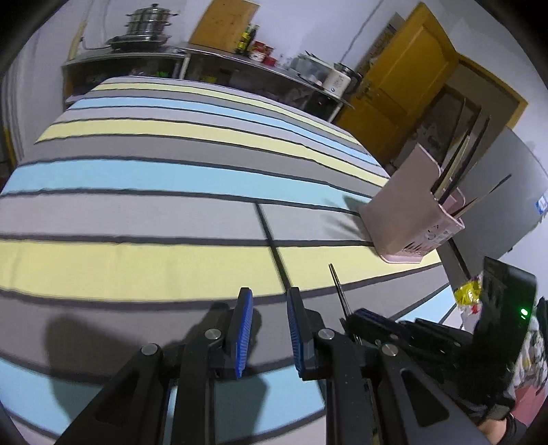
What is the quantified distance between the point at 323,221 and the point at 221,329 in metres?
0.192

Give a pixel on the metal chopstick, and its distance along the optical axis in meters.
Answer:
(337, 287), 0.196 meters

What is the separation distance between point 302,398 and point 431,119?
4253 millimetres

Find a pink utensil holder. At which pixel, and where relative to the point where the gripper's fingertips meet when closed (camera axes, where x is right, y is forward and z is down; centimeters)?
(407, 216), offset (17.2, 9.4, -6.4)

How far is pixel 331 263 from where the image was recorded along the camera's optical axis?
211 mm

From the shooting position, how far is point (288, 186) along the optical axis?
0.258 m

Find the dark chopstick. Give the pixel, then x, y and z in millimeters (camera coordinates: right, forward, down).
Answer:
(271,240), at (0, 196, 1)

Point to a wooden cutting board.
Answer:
[224,24]

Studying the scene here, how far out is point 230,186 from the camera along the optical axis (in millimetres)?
215

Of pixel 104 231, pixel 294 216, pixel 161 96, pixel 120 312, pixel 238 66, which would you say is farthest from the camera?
pixel 238 66

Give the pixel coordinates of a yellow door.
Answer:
(407, 79)

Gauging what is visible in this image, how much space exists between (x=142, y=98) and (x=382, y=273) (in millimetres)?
475

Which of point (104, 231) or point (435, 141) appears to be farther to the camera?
point (435, 141)

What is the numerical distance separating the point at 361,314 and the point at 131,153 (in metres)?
0.288

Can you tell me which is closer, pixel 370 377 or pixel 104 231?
pixel 370 377

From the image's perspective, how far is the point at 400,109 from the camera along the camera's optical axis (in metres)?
1.316

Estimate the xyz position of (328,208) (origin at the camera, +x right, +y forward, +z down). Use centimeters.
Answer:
(7.5, 26.7, -4.1)

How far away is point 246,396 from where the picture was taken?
11.0 cm

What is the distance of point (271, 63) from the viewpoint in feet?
3.489

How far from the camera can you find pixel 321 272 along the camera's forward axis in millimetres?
198

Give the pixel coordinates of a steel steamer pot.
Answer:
[147,27]

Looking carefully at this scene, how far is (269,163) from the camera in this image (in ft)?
0.897

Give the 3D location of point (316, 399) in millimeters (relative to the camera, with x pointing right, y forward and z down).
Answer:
(35, 124, 123)
